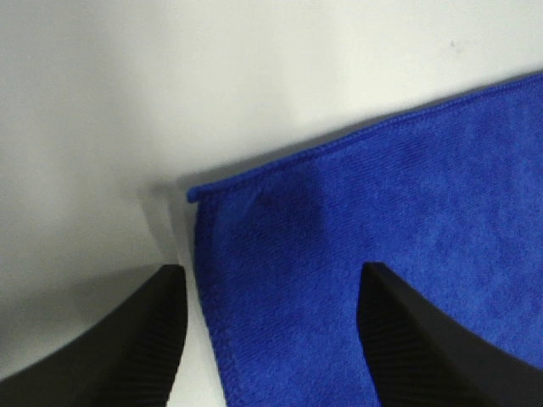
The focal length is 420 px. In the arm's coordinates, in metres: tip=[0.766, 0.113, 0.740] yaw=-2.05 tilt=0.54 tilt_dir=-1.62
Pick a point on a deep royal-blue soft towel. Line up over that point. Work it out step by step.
Deep royal-blue soft towel: at (430, 192)
Spot straight below the gripper: (243, 275)
Error right in the image: about 0.088 m
Error up in the image: about 0.021 m
Image right, in the arm's axes = (cos(yaw), sin(yaw)) = (cos(-2.05), sin(-2.05)) = (-0.461, -0.887)
Image up, in the arm's axes = (-sin(yaw), cos(yaw)) = (0.887, -0.461)
Move = error right * image right + error up * image up = 0.088 * (-0.461, -0.887) + 0.021 * (0.887, -0.461) = (-0.022, -0.088) m
Target = tip + move = (0.766, 0.113) + (-0.022, -0.088) = (0.744, 0.025) m
Distance to move = sqrt((-0.022)^2 + (-0.088)^2) = 0.091 m
Lined up before moving (within 0.02 m)? 0.091 >= 0.02, so no
